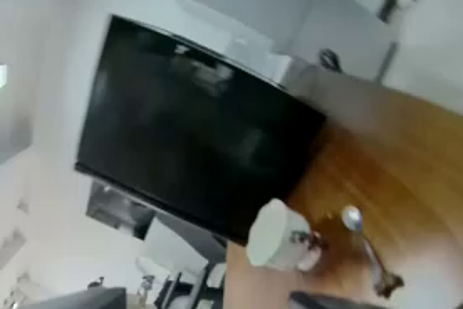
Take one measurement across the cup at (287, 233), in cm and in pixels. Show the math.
Physical size ≈ 8.9 cm
Edge pixels: (280, 271), (292, 210)
Apparent size = √((292 - 280)² + (271 - 210)²) = 62 px
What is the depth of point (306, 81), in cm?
77.4
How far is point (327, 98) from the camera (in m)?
0.57
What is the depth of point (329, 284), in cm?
32.0
